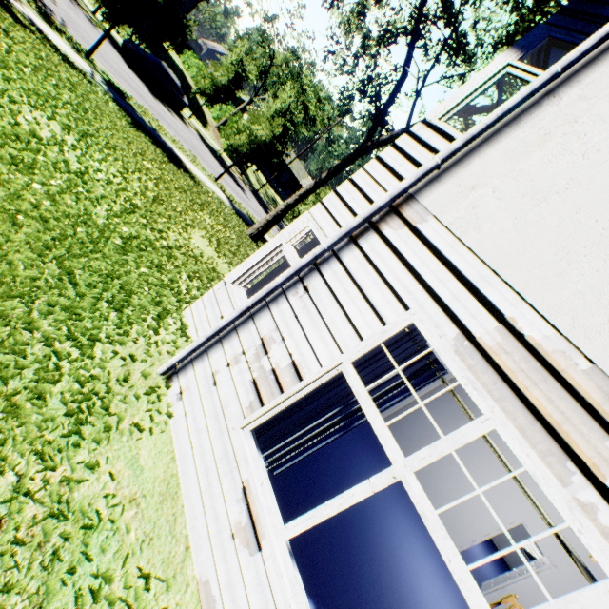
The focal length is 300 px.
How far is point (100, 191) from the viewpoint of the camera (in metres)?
5.63

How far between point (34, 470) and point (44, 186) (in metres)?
4.06

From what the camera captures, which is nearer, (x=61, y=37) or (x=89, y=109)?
(x=89, y=109)

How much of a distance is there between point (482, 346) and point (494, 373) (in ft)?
0.66

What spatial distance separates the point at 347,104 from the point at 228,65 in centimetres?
1563

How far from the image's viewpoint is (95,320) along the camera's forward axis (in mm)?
3285

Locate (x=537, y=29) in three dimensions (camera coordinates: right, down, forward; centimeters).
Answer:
(277, -326, 362)

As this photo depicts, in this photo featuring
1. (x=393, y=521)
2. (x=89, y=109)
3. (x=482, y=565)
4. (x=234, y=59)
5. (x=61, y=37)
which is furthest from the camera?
(x=234, y=59)

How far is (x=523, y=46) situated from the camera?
363 cm

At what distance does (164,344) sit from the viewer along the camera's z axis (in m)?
3.95

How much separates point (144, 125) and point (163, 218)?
34.8 ft

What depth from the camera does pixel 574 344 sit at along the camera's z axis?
2.01 m

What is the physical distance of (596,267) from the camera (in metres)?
2.10

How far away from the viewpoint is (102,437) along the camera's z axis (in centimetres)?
250

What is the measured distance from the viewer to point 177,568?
8.40ft

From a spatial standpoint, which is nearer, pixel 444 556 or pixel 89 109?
pixel 444 556

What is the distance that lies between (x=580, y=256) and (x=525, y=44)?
10.5 ft

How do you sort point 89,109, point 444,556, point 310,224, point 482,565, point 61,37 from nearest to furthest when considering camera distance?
point 444,556 < point 310,224 < point 89,109 < point 482,565 < point 61,37

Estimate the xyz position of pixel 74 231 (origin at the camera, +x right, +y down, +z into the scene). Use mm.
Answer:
(-3140, -995, 4160)

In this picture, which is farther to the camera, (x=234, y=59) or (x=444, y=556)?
(x=234, y=59)

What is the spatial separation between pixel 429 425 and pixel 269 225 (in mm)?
12064

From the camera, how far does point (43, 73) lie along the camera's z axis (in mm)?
7629

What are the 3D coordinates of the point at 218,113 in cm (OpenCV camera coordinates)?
(-1059, -2346, 3744)
